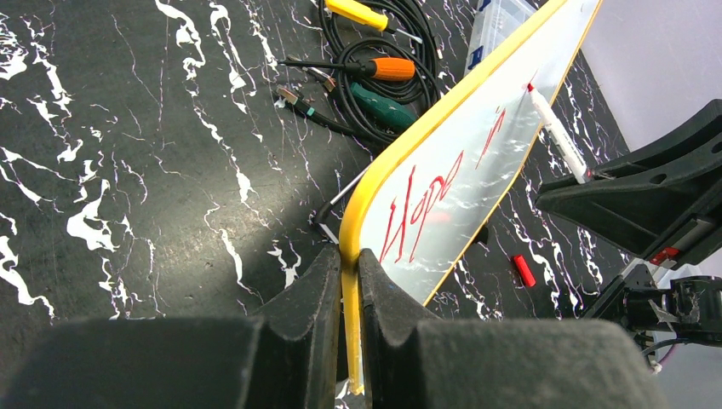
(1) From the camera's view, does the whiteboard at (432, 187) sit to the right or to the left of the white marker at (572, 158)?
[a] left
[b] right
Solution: a
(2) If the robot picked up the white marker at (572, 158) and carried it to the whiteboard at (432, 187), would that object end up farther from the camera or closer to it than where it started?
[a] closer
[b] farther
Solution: a
